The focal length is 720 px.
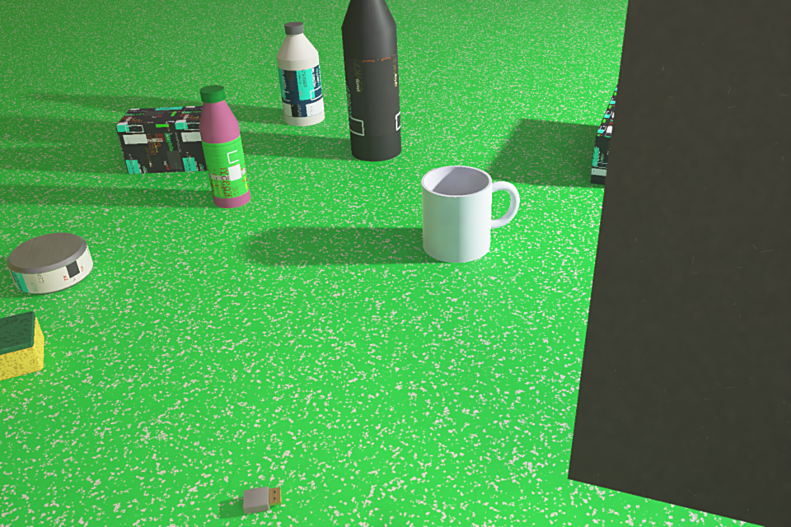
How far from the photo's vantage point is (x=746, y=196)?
1.018 feet

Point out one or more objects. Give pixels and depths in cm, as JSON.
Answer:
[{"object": "mug", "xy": [462, 216], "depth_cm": 78.5}, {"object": "bottle", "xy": [300, 78], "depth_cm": 114.3}]

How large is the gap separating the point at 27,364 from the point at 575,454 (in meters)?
0.520

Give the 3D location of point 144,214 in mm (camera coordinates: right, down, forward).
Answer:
(-331, -65, 948)

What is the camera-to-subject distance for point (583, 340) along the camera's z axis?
0.692 m

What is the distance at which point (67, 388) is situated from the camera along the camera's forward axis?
2.184 feet

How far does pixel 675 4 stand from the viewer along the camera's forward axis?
11.06 inches

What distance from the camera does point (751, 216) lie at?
1.031 ft

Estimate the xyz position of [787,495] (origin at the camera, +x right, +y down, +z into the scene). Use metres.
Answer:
(0.211, 0.125, 0.387)

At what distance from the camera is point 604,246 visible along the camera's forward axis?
347mm

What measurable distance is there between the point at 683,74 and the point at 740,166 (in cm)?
4.7

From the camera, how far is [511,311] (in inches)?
28.95

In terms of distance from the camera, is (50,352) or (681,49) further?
(50,352)

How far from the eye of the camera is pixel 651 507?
528mm

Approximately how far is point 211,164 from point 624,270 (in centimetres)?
68.1

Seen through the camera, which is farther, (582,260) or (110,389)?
(582,260)

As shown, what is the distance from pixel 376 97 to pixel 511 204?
283 mm
